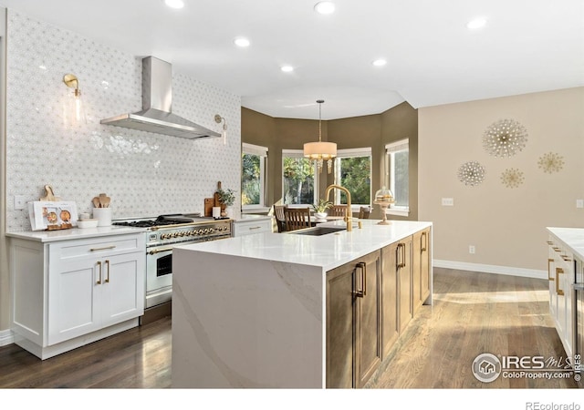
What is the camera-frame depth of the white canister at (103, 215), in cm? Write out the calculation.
Opposite edges: (101, 207), (101, 226)
True span across the view ≈ 16.8 cm
Span in the image = 226 − 207 = 19 px
Focal length ≈ 360 px
Depth = focal length × true span / span in the image = 360 × 16.8 / 19 = 318.3 cm
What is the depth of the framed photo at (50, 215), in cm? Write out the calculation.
Opposite edges: (29, 216), (77, 212)
True span across the view ≈ 38.0 cm
Span in the image = √((77 − 29)² + (216 − 212)²) = 48 px
Depth = focal length × true span / span in the image = 360 × 38.0 / 48 = 285.0 cm
